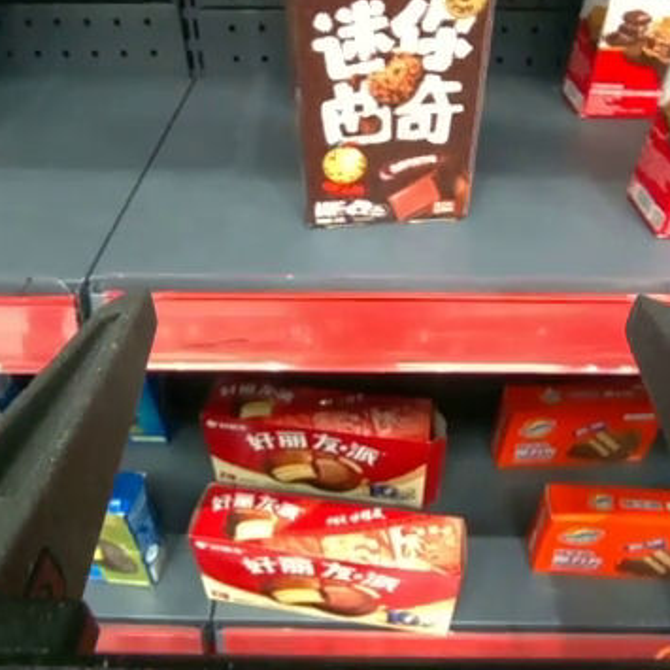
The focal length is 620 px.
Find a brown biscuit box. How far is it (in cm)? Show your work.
Position in the image: (389, 46)
Endpoints: (299, 108), (480, 108)
Span in the image = 480 - 299 = 181 px
True span: about 8.9 cm
Distance = focal length * true span / span in the image = 620 * 8.9 / 181 = 30.5 cm
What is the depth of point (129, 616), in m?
0.575
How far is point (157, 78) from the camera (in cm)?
49.3
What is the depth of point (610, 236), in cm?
33.0
